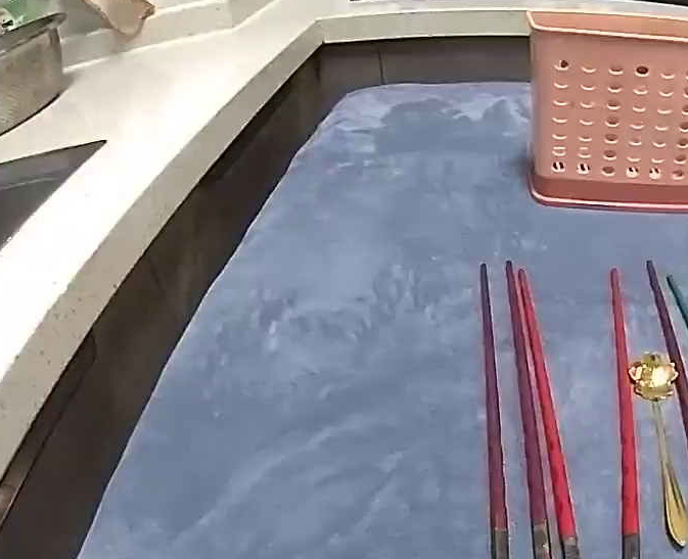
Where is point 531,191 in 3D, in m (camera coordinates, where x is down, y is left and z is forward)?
(-0.075, -0.148, 0.490)

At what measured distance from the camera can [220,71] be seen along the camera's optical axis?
710 millimetres

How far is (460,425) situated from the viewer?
0.325m

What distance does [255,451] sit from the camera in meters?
0.337

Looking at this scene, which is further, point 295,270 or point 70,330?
point 295,270

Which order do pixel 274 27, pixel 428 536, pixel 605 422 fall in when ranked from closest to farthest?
1. pixel 428 536
2. pixel 605 422
3. pixel 274 27

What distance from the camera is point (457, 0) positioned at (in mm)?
846

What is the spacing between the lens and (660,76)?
15.23 inches

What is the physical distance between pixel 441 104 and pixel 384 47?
0.259 m

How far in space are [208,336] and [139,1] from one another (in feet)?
2.224

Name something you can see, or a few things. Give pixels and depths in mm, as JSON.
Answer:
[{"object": "gold spoon", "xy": [662, 446], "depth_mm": 288}, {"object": "pink perforated utensil holder", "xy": [646, 112], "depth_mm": 408}, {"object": "blue cloth-covered table", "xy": [309, 467], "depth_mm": 321}]

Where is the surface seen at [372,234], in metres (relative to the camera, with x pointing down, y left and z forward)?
(-0.035, -0.021, 0.480)

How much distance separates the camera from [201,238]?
0.593 m

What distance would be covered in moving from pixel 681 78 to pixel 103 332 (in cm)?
44.9

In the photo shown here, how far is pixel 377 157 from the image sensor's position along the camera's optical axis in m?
0.577

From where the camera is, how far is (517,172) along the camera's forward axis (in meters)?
0.522

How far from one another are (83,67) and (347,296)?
2.498ft

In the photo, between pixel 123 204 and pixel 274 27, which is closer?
pixel 123 204
